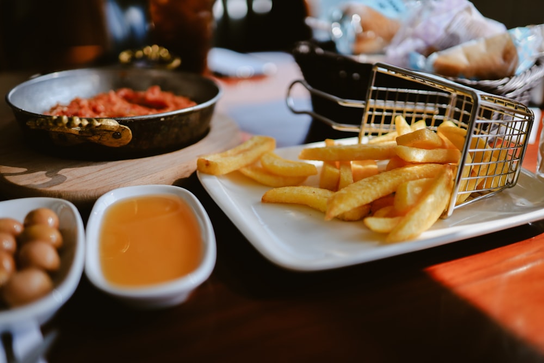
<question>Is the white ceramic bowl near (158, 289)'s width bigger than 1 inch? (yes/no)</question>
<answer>Yes</answer>
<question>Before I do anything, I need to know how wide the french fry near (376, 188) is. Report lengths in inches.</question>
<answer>Approximately 0.6 inches</answer>
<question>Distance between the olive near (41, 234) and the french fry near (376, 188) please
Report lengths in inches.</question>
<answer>Approximately 8.0 inches</answer>
